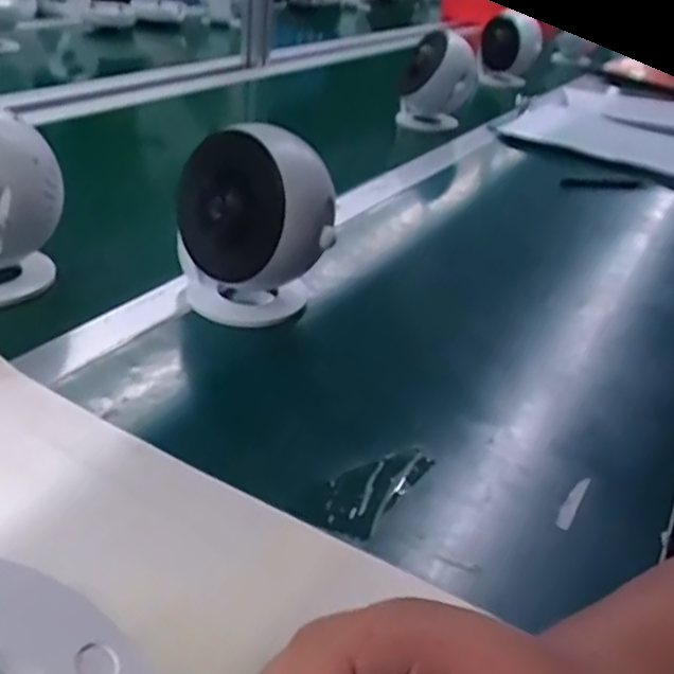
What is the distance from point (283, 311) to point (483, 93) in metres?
0.78

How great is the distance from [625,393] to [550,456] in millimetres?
97

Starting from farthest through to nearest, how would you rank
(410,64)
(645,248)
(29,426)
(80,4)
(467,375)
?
(80,4) → (410,64) → (645,248) → (467,375) → (29,426)

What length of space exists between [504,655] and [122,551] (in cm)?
20.3

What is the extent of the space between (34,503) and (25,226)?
0.698 ft

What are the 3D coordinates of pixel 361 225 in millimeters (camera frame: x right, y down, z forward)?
(24, -109, 686)

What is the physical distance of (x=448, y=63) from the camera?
929 millimetres

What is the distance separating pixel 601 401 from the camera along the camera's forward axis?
18.43 inches

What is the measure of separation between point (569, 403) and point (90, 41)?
1.30 metres

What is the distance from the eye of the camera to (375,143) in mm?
1104

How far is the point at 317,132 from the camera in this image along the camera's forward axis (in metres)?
1.20

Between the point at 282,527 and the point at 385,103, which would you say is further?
the point at 385,103

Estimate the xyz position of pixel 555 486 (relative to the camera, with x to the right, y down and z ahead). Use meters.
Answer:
(0.125, 0.085, 0.400)

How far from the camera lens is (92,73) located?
1457 millimetres

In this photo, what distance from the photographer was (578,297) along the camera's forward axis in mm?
592

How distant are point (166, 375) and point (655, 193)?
0.66 meters

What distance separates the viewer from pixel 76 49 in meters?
1.41

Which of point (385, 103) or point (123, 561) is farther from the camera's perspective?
point (385, 103)

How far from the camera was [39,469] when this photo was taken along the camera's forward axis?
14.37 inches

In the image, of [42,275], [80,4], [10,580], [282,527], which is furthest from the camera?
[80,4]

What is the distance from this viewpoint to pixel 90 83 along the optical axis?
4.701 ft

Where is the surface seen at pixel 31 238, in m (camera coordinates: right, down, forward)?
(-0.212, -0.068, 0.485)

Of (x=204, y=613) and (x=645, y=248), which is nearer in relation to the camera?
(x=204, y=613)
